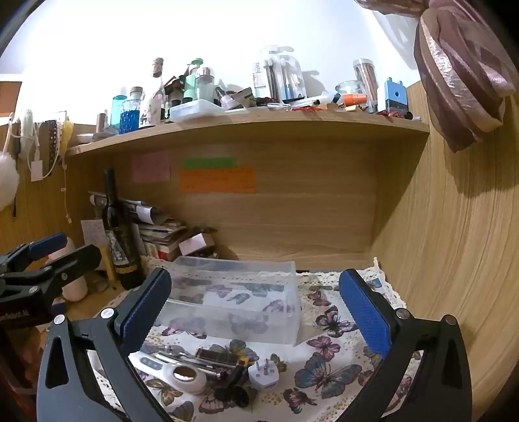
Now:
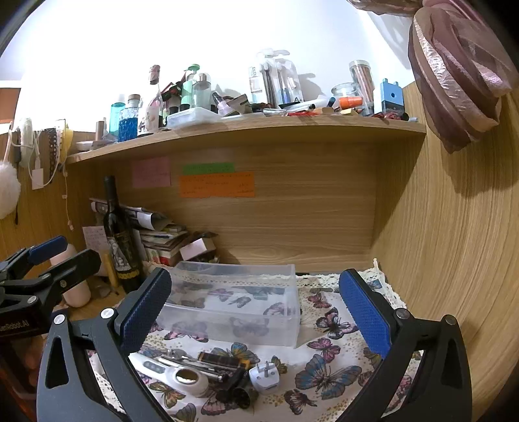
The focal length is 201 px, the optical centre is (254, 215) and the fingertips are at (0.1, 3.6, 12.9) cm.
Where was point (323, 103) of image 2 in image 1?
[327, 99]
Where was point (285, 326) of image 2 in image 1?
[284, 324]
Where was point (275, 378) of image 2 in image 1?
[274, 376]
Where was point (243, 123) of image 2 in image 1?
[247, 116]
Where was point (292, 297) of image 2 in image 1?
[291, 295]
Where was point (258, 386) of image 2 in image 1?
[257, 384]
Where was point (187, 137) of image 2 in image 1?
[190, 130]
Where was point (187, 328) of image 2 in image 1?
[184, 325]
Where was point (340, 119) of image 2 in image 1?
[344, 115]
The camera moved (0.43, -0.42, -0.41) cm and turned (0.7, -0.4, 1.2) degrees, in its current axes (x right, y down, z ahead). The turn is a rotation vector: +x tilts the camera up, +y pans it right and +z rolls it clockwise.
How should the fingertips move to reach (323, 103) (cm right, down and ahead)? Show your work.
In image 1: (327, 99)
Lens distortion: too large to triangulate
Depth by eye ≈ 24.7 cm
Right of the camera ≈ 10.1 cm
Down from the camera ≈ -16.4 cm
Offset = (right, down, depth) - fingertips = (10.1, -16.4, 24.7) - (0.1, 3.6, 12.9) = (10.0, -20.0, 11.8) cm
Between the fingers? no
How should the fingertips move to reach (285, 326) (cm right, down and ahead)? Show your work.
In image 1: (284, 324)
Lens distortion: too large to triangulate
Depth by eye ≈ 26.1 cm
Right of the camera ≈ 4.6 cm
Down from the camera ≈ 16.3 cm
Offset = (right, down, depth) - fingertips = (4.6, 16.3, 26.1) - (0.1, 3.6, 12.9) = (4.5, 12.7, 13.2) cm
Between the fingers? no
